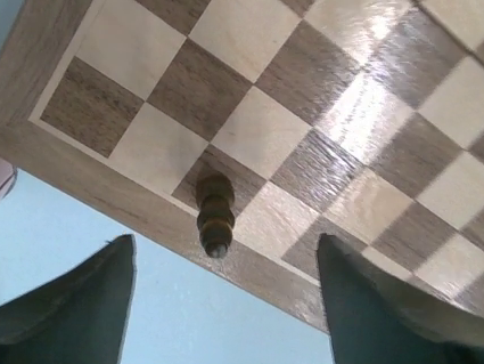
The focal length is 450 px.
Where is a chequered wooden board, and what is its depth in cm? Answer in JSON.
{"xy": [377, 66], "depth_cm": 17.0}
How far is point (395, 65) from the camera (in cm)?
17.0
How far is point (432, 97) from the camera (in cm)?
17.6
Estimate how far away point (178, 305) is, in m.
0.251
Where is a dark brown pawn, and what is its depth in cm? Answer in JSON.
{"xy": [215, 192], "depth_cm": 18.2}
